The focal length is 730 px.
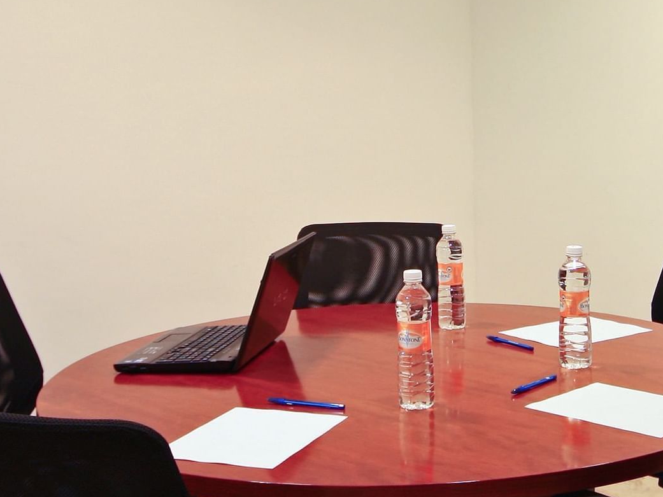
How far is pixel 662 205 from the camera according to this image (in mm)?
3212

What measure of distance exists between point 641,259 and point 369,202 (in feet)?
4.37

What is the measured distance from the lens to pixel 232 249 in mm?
3284

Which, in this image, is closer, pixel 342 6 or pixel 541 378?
pixel 541 378

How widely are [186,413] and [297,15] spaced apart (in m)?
2.54

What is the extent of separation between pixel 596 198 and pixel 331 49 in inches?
58.0

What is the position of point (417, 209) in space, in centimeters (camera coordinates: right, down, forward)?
(46, -21, 391)

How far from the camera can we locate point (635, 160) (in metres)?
3.31

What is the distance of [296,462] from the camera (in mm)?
1051

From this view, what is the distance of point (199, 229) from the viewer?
318cm

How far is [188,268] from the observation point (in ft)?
10.4

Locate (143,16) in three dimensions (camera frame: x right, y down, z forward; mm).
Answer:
(-754, -934, 2984)

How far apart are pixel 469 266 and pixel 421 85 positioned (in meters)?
1.06

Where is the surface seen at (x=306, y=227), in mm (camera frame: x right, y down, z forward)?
(-91, -75, 2632)

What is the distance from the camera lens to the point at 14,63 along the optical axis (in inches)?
107

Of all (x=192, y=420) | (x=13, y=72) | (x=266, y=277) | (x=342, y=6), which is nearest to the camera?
(x=192, y=420)

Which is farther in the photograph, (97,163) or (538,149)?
(538,149)

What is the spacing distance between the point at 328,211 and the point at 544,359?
2.15 m

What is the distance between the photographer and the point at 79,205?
2.87 metres

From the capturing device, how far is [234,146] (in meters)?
3.25

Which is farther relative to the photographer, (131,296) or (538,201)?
(538,201)

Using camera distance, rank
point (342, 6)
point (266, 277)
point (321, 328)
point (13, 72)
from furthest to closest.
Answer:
point (342, 6) > point (13, 72) > point (321, 328) > point (266, 277)

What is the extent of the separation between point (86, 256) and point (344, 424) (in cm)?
198
